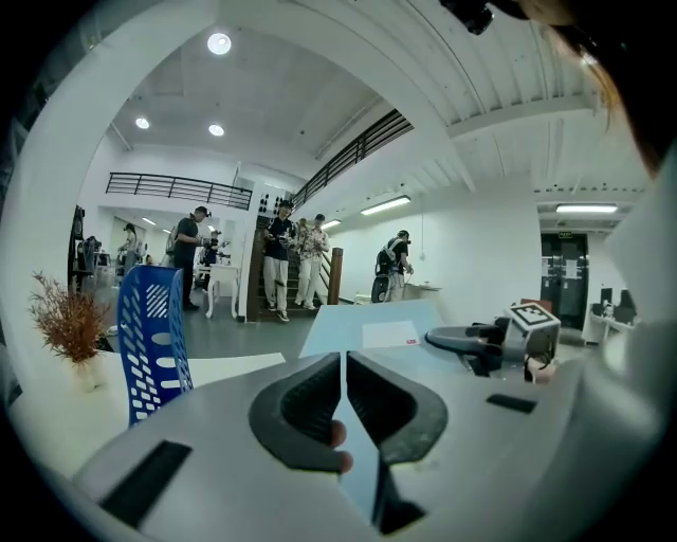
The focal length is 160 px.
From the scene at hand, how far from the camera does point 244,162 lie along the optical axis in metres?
5.141

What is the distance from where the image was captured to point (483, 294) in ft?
6.139

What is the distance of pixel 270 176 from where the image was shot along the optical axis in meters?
5.960

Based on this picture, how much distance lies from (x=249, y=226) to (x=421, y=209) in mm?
3032

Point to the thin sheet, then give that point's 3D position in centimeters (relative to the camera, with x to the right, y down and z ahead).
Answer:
(389,336), at (7.7, 10.0, 23.2)

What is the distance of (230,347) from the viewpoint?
1.283 m

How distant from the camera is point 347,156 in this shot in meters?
3.113

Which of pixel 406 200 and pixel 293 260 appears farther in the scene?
pixel 293 260

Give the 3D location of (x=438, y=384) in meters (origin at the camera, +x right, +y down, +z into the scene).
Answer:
(0.113, 0.130, 0.144)

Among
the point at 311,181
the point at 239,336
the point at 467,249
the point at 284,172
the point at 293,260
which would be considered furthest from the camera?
the point at 284,172

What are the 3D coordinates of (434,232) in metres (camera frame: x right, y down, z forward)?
(1.688, -0.713, 2.589)

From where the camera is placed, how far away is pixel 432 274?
2.586m

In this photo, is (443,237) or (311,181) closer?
(443,237)

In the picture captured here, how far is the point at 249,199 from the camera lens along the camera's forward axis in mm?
5495

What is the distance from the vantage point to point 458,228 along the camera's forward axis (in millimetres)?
2243

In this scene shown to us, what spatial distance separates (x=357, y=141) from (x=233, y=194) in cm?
514.1

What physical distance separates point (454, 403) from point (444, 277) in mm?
2803

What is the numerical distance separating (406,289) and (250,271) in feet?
8.501
